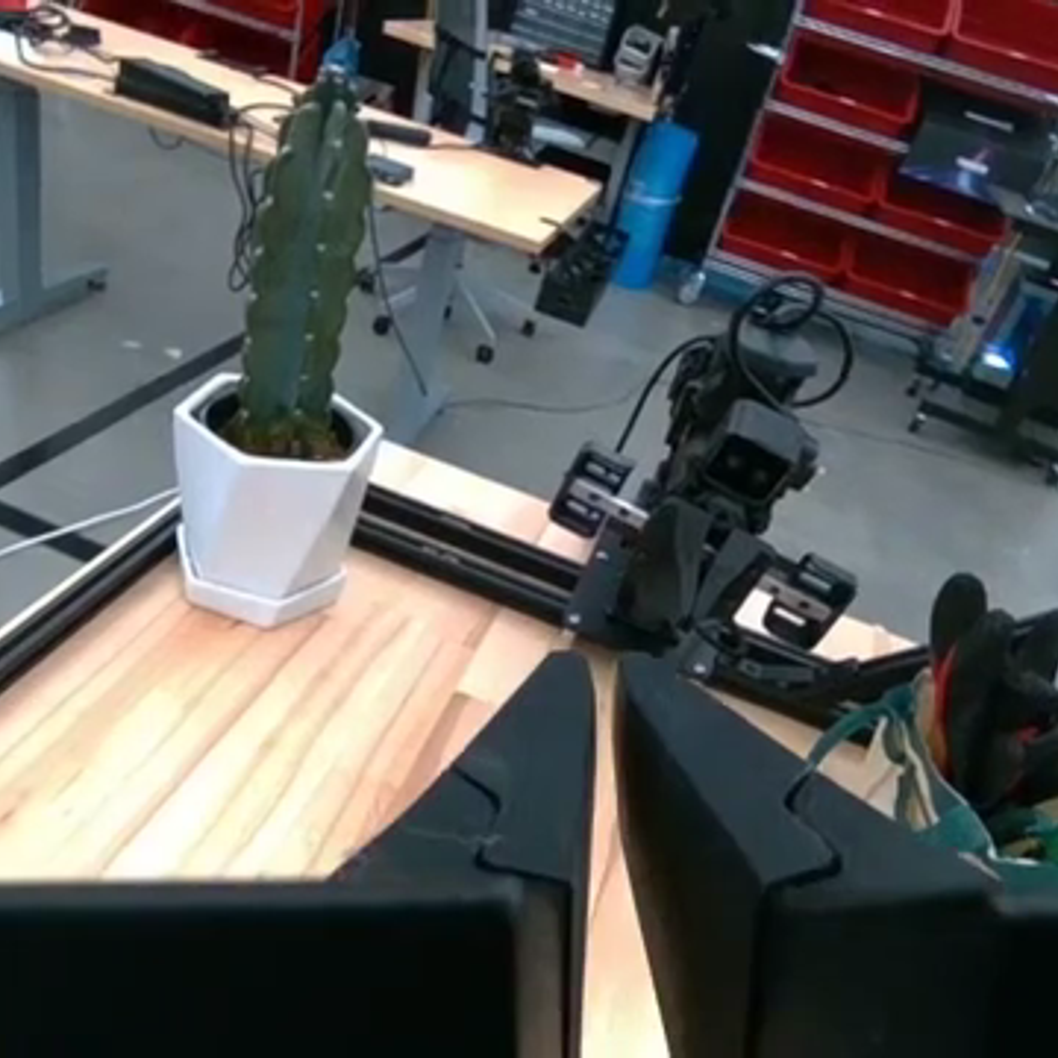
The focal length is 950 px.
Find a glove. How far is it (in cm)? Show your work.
Position in the image: (997, 718)
Endpoints: (977, 579), (1029, 802)
Span in the image = √((1029 − 977)² + (802 − 579)²) = 229 px
Physical span ≈ 13.0 cm
Distance = focal length × physical span / span in the image = 950 × 13.0 / 229 = 53.9 cm
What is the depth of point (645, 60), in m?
4.19
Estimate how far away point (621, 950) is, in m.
0.55
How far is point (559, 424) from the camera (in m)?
2.99
